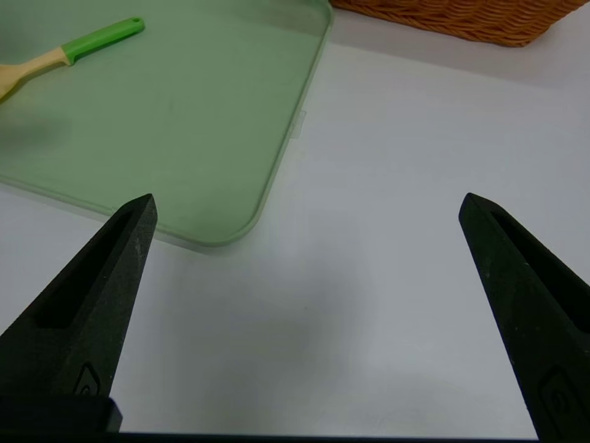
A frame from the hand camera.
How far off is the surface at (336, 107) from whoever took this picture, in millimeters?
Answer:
roughly 334 mm
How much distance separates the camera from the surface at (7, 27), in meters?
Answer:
roughly 0.363 m
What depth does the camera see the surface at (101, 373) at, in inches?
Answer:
roughly 3.1 in
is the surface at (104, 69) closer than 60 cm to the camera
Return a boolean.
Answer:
true
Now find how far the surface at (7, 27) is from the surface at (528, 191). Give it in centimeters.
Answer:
roughly 48.0 cm
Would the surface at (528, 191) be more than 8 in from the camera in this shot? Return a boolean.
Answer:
true
